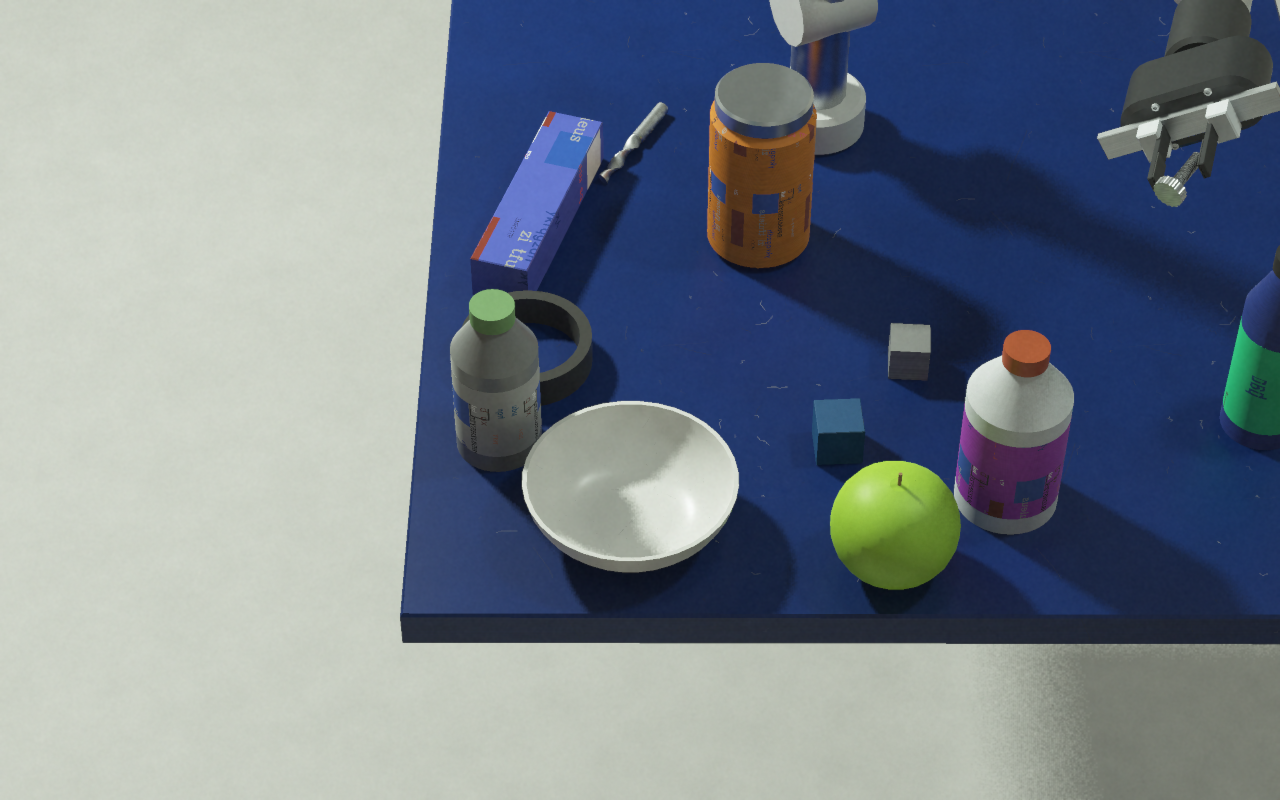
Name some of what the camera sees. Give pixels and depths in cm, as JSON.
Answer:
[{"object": "jar", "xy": [761, 165], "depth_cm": 187.6}, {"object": "bottle", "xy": [495, 385], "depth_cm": 175.4}]

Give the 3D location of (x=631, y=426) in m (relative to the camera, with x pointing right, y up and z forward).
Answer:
(-0.006, -0.018, 1.807)

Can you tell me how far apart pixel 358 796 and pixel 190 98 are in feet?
3.806

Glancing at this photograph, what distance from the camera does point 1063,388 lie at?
1717 millimetres

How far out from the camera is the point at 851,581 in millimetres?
1746

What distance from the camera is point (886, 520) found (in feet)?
5.542

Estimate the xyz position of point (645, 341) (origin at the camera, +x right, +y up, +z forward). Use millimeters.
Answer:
(4, 42, 1902)

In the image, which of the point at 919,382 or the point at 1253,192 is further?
the point at 1253,192

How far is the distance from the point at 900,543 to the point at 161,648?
1373 mm

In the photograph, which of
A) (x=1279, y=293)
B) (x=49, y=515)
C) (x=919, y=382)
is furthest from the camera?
(x=49, y=515)

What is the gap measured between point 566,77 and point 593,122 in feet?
0.356

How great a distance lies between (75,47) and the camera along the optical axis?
3.587 m

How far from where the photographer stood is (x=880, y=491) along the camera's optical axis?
169.9cm

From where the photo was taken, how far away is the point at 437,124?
11.403ft

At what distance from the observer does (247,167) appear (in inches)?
134.50

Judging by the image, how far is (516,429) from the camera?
5.870 ft

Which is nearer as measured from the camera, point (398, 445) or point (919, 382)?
point (919, 382)

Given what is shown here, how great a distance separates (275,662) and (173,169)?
32.63 inches
